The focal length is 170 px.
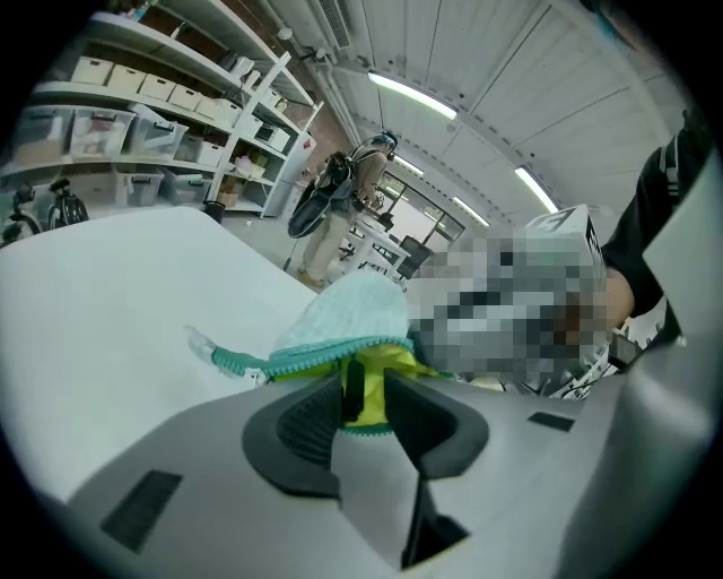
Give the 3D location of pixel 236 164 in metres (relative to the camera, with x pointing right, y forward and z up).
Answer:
(-1.469, 1.462, 1.441)

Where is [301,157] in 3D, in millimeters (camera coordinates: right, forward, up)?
(-958, 2204, 2033)

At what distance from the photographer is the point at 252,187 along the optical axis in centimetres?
215.6

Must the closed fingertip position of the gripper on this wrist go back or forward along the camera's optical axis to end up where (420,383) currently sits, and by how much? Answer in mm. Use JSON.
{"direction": "back", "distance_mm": 32}

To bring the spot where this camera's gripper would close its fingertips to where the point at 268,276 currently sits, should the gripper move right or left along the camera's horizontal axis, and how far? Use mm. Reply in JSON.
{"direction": "left", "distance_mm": 138}

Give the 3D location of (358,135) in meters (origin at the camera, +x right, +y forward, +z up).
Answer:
(-0.089, 3.343, 3.728)

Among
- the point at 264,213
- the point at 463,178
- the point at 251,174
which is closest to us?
the point at 251,174

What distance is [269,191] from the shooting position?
85.12 inches

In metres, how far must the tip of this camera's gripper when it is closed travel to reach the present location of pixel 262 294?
0.156

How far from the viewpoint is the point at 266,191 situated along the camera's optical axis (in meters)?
2.164

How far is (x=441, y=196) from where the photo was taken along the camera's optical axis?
4.772 metres

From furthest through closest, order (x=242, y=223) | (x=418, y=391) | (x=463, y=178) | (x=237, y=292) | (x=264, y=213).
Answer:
1. (x=463, y=178)
2. (x=264, y=213)
3. (x=242, y=223)
4. (x=237, y=292)
5. (x=418, y=391)

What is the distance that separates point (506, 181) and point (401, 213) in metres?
3.362

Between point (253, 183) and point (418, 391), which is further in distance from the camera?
point (253, 183)

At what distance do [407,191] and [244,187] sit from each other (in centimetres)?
457.9

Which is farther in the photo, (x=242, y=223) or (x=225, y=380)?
(x=242, y=223)

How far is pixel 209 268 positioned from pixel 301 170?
10.291ft

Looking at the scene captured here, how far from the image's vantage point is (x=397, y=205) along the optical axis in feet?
16.997

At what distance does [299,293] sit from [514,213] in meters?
4.602

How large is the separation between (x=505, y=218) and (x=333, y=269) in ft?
14.108

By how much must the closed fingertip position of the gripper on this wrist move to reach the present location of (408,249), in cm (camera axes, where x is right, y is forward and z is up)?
(70.1, 243.3, 64.2)

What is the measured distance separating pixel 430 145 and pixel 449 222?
281.7 centimetres

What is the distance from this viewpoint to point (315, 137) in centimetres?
275.9

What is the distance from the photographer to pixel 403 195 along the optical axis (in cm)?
500.8

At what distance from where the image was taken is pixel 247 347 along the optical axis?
5.01 inches

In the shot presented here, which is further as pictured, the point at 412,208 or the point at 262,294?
the point at 412,208

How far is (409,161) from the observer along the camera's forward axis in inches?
146.75
